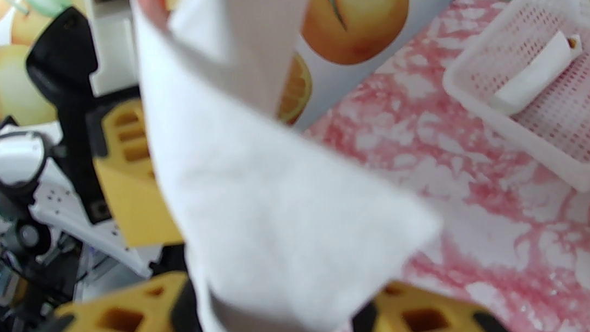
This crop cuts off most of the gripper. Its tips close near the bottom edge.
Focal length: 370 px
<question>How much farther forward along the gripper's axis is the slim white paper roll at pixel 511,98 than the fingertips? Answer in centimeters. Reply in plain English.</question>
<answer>Ignoring sideways offset, the slim white paper roll at pixel 511,98 is ahead of the fingertips along the tool axis by 31.2 centimeters.</answer>
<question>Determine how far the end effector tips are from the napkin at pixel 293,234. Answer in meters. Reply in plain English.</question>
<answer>The gap between the jaw tips and the napkin at pixel 293,234 is about 0.037 meters.</answer>
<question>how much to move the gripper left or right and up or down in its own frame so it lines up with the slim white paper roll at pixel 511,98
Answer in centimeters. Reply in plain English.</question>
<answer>To center the slim white paper roll at pixel 511,98 on the tool axis, the gripper moves 31.3 centimeters right and 7.8 centimeters down.</answer>
